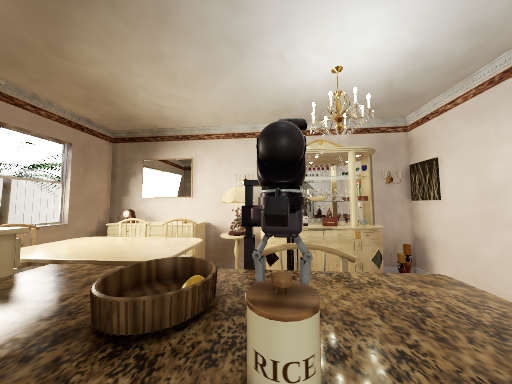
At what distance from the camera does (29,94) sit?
7.675ft

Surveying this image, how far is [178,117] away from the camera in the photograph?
9.952ft

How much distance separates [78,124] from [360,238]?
4.710 meters

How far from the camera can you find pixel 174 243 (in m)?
1.987

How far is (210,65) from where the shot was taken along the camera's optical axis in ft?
6.235

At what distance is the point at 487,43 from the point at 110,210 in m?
5.506

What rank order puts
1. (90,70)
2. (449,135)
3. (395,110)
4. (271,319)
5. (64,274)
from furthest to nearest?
(395,110)
(449,135)
(90,70)
(64,274)
(271,319)

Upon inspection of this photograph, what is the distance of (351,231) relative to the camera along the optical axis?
2.613 meters

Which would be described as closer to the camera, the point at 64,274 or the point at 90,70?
the point at 64,274

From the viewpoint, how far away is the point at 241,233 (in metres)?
2.862

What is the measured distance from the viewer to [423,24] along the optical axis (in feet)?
4.847

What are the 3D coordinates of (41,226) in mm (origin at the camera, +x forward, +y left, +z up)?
(2460, 2882, -464)

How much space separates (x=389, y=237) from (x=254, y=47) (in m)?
3.349

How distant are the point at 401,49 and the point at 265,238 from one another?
2.425m

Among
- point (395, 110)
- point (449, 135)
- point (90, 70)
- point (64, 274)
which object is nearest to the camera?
point (64, 274)

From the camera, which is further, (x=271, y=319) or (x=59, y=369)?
(x=59, y=369)

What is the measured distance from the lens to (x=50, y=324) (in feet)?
1.303

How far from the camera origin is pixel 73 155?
2.890 meters

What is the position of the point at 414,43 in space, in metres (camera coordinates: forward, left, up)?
(1.653, -1.431, 1.341)

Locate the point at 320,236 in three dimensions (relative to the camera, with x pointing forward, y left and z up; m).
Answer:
(2.647, -0.932, -0.643)

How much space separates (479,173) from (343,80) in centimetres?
185.0

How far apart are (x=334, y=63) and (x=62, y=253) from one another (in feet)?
10.275

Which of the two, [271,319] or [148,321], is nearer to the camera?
[271,319]
